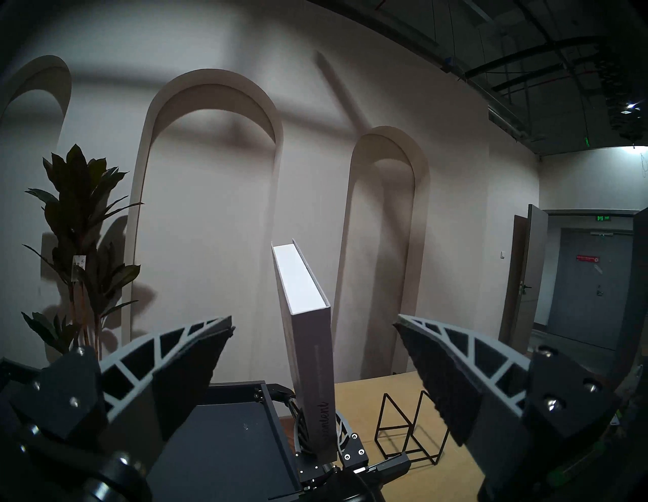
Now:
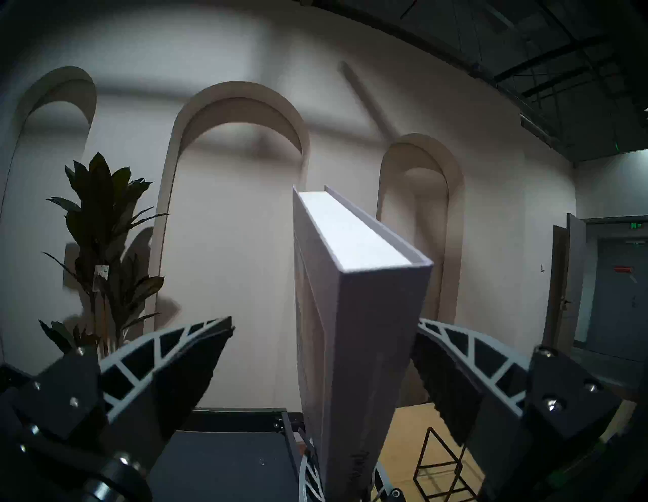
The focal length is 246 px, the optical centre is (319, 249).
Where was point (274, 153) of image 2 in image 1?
[247, 142]
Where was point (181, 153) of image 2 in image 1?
[153, 141]
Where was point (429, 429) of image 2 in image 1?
[385, 395]
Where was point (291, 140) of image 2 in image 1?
[265, 128]
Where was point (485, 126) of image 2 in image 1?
[453, 120]
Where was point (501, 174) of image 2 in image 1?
[465, 167]
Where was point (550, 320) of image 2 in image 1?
[510, 304]
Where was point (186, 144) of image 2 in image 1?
[159, 132]
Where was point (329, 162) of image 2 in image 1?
[302, 152]
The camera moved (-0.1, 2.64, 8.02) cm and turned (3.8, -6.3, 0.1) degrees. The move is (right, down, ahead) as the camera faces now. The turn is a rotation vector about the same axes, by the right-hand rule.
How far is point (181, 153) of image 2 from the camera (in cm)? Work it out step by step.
In image 1: (153, 141)
Lens distortion: too large to triangulate
Depth by eye ≈ 144.0 cm
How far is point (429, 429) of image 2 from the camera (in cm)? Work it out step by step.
In image 1: (385, 395)
Lens distortion: too large to triangulate
Depth by eye ≈ 43.1 cm
